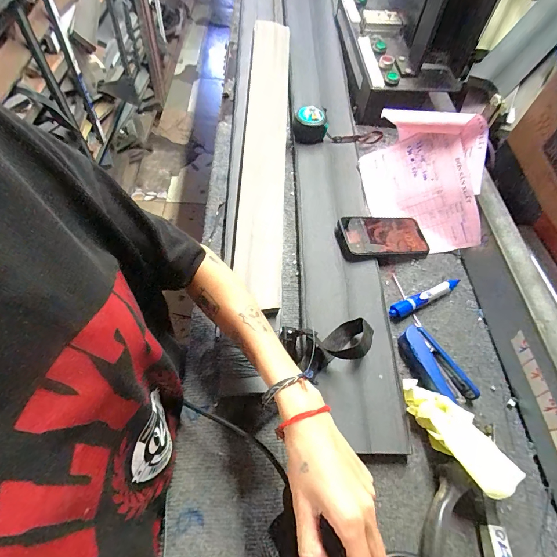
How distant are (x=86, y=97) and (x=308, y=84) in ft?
2.708

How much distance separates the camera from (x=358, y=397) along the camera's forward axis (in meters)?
0.391

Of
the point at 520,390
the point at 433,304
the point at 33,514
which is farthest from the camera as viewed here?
the point at 433,304

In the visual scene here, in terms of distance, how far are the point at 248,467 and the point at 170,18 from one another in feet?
8.931

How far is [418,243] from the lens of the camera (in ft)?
1.723

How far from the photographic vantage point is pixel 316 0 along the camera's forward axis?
96.3cm

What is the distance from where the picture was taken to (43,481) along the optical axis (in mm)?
184

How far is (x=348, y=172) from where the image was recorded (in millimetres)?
596

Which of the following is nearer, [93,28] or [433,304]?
[433,304]

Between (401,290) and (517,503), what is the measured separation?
27.2 cm

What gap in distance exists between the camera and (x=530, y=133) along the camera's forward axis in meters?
0.526

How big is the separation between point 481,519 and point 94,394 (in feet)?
1.308

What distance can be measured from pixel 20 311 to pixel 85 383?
59 mm

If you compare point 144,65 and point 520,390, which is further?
point 144,65

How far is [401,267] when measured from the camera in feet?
1.682

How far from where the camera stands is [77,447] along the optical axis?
0.208m

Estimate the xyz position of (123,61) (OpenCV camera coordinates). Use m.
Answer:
(-0.661, -0.926, 1.409)

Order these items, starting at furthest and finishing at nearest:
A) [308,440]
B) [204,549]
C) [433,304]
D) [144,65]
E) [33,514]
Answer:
[144,65] > [433,304] > [204,549] > [308,440] > [33,514]

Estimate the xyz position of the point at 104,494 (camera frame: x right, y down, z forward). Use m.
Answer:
(-0.123, 0.152, 0.233)

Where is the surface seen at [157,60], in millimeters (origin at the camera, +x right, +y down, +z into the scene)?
(-706, -1272, 1931)

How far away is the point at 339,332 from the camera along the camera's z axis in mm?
420

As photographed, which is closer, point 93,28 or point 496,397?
point 496,397

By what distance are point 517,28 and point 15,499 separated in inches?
33.34
